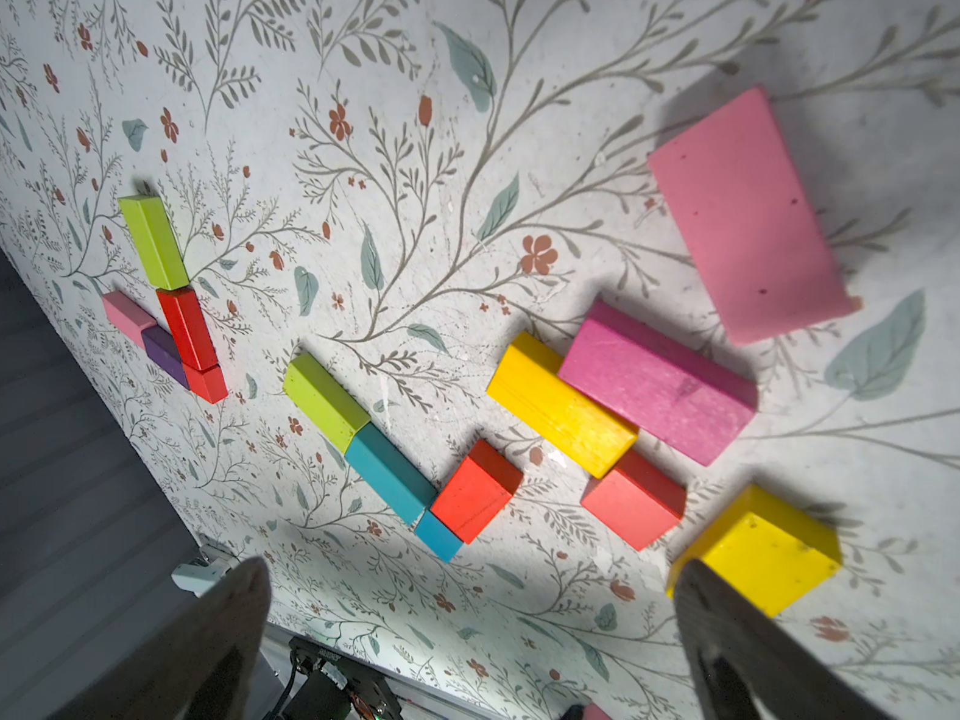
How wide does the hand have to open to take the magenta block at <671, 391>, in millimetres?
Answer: Approximately 31 millimetres.
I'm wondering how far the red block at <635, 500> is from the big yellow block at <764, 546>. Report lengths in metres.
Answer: Approximately 0.044 metres.
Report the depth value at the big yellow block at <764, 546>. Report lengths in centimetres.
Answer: Approximately 14.5 centimetres.
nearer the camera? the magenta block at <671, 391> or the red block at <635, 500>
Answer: The magenta block.
